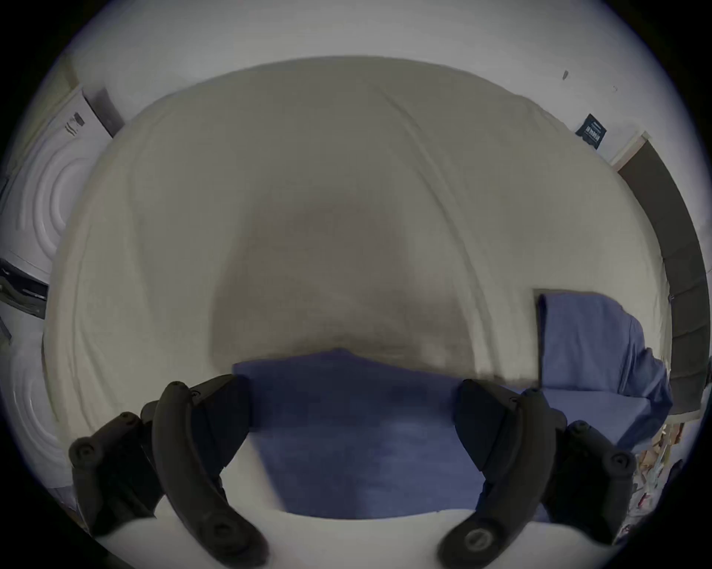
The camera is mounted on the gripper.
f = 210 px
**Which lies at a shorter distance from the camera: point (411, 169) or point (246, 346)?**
Point (246, 346).

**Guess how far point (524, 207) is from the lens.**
14.6 centimeters.

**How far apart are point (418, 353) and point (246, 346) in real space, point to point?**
9.5 centimeters.

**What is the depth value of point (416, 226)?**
13.1 centimeters.

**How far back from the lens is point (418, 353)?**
10.7 centimeters.

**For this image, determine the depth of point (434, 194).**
14.1 centimeters.

